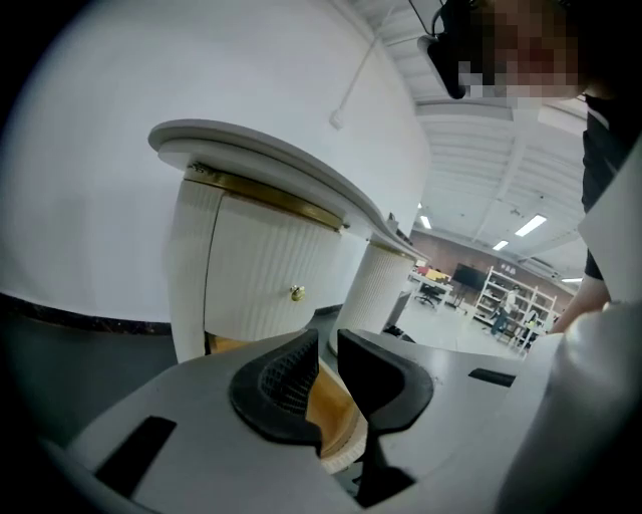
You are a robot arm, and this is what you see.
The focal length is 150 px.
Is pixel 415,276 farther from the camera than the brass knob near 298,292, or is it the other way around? Looks like pixel 415,276.
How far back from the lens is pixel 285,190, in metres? Close to 0.178 m.
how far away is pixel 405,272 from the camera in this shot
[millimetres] Close to 745 mm.
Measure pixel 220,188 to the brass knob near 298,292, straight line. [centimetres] The distance is about 18.8 cm.
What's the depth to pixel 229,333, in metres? About 0.214 m.
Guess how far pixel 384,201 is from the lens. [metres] 1.318 m from the camera.
